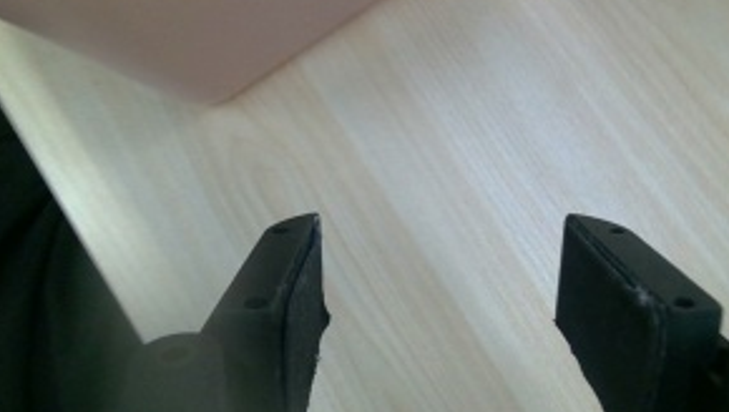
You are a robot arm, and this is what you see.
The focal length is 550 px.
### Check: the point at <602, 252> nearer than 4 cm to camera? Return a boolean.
False

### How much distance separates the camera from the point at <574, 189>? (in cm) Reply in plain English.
Roughly 20 cm.

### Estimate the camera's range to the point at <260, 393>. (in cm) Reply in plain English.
Approximately 7 cm.

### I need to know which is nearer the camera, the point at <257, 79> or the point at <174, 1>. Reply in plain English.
The point at <174, 1> is in front.

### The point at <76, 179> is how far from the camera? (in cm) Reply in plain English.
It's 22 cm away.

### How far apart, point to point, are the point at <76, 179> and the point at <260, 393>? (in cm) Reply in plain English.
Approximately 18 cm.

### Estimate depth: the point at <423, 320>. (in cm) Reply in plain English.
Maybe 20 cm.

